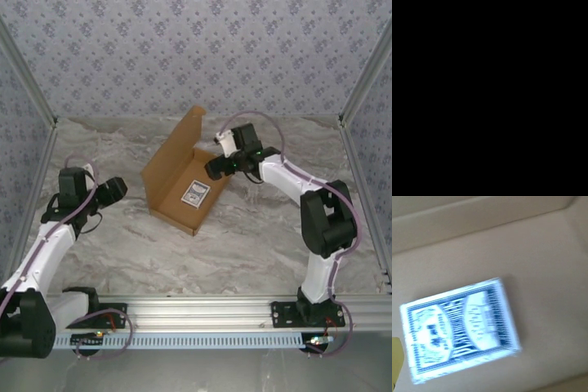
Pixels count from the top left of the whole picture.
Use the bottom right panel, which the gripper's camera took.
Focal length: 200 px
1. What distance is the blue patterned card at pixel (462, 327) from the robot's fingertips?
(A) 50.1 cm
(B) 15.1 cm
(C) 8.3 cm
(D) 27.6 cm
(C) 8.3 cm
